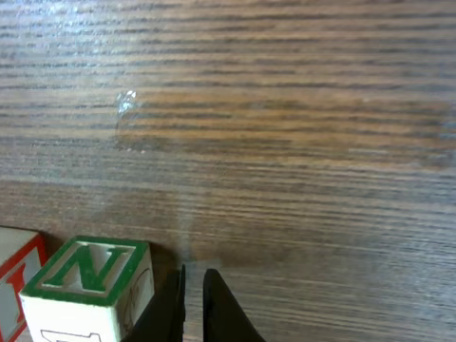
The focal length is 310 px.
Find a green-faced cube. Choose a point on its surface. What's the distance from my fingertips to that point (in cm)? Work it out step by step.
Where the fingertips would meet: pixel (193, 283), depth ≈ 9.5 cm
Green-faced cube: pixel (85, 295), depth ≈ 8.2 cm
Forward = object depth - fingertip depth = 8.2 - 9.5 = -1.3 cm
Right of the fingertips ≈ -2.9 cm
Down from the fingertips ≈ -0.1 cm
Distance = sqrt(forward^2 + right^2 + down^2) = sqrt((-1.3)^2 + (-2.9)^2 + (-0.1)^2) = 3.2 cm
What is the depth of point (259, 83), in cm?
8.0
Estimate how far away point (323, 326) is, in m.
0.11
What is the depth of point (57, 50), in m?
0.09
